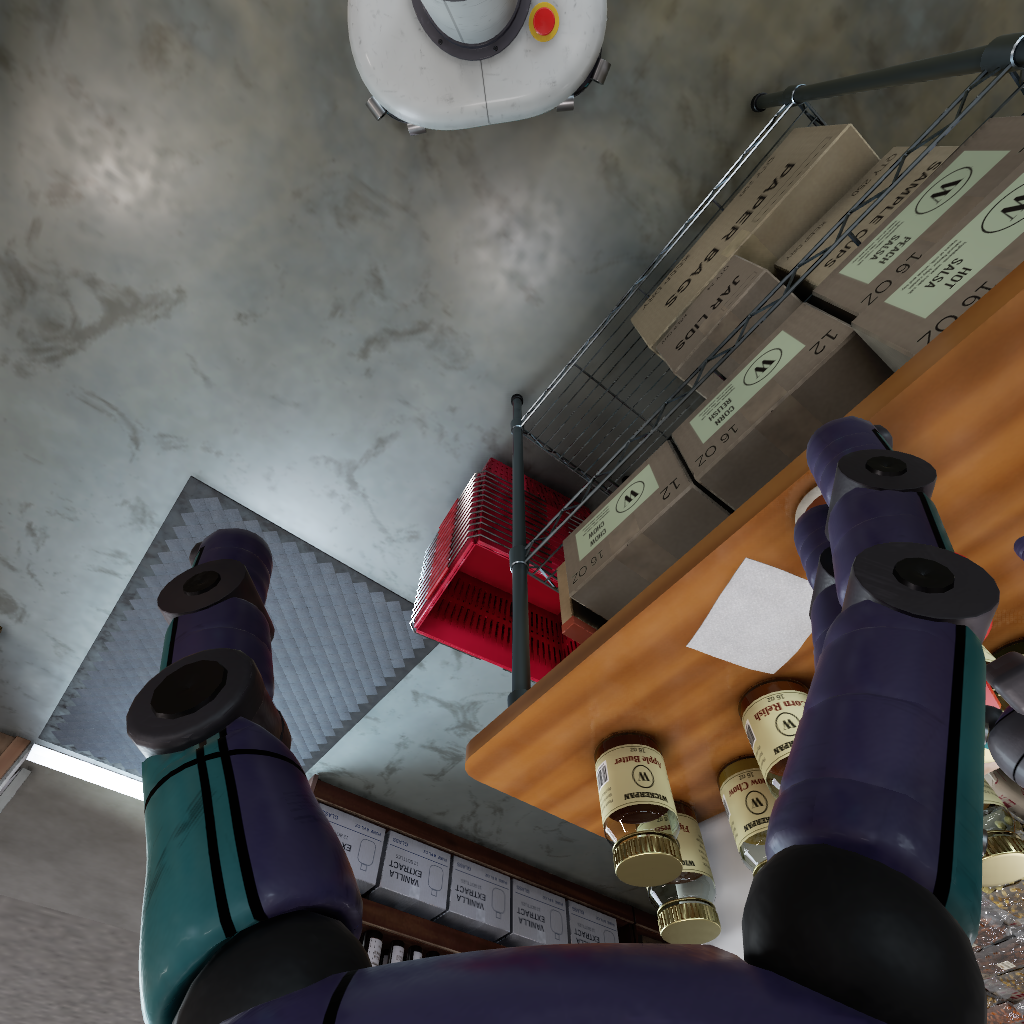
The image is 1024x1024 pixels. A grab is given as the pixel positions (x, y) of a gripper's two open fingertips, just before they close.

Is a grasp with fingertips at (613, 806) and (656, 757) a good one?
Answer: No

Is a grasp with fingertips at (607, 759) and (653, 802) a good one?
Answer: No

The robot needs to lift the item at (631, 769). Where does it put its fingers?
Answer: [[586, 788], [674, 772]]

